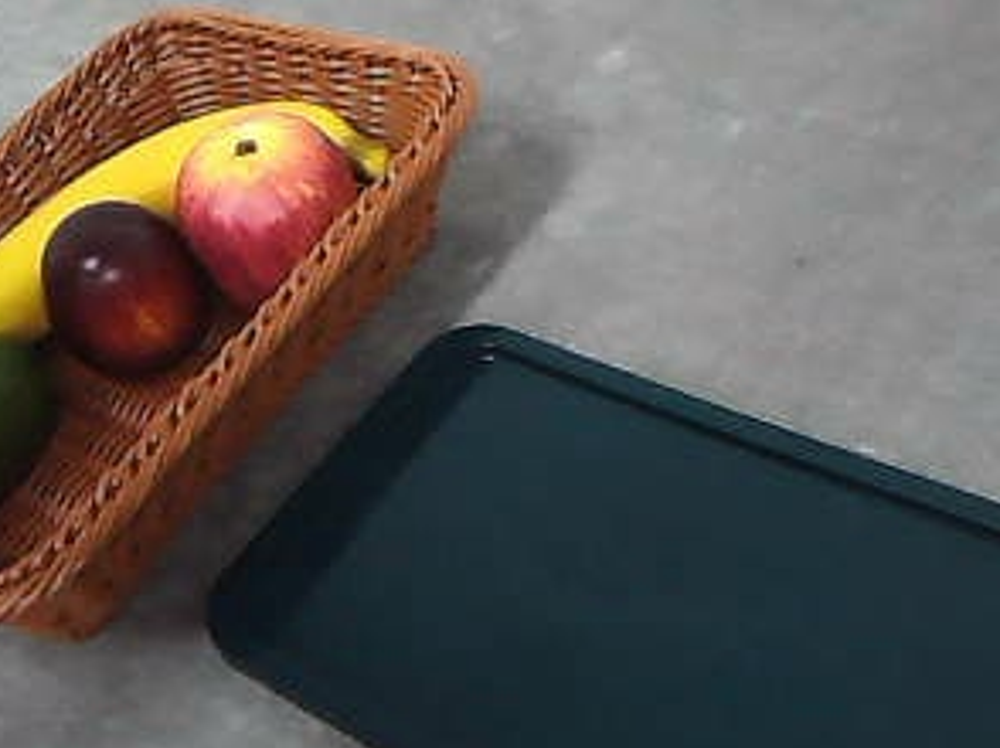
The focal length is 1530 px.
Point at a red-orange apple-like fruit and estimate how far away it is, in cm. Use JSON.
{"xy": [267, 181], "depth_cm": 58.0}
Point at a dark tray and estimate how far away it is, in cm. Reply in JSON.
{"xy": [743, 664], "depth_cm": 47.0}
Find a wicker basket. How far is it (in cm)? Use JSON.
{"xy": [52, 562], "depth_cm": 48.1}
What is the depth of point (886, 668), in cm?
45.8
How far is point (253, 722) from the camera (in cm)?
49.7
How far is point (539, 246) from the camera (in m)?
0.633
